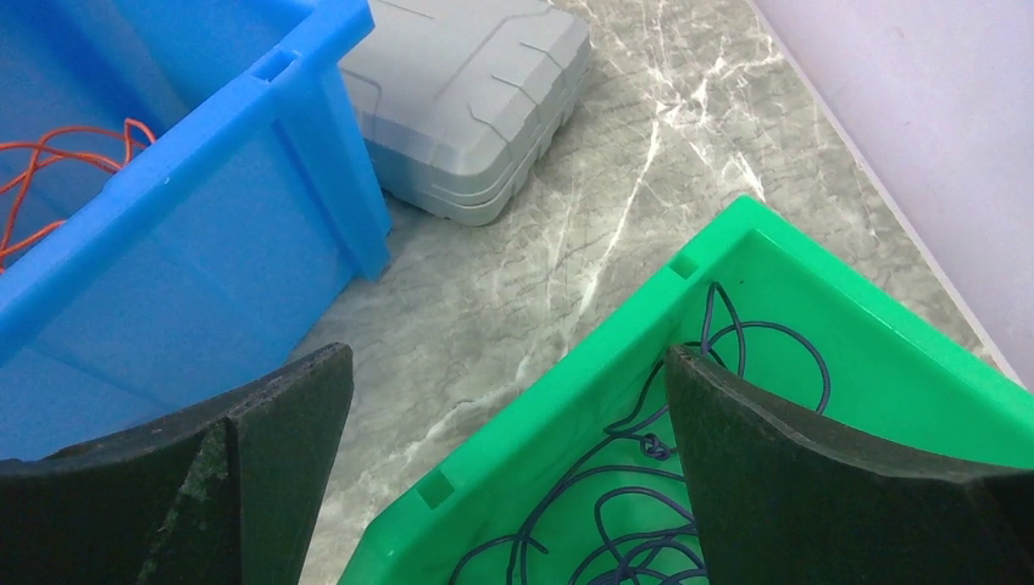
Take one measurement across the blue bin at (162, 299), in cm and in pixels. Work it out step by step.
True span ≈ 16.1 cm
Edge pixels: (20, 229), (388, 229)
Apparent span = 388 − 20 = 368 px
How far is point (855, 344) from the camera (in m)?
0.164
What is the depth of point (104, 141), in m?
0.239
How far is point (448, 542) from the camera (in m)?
0.151
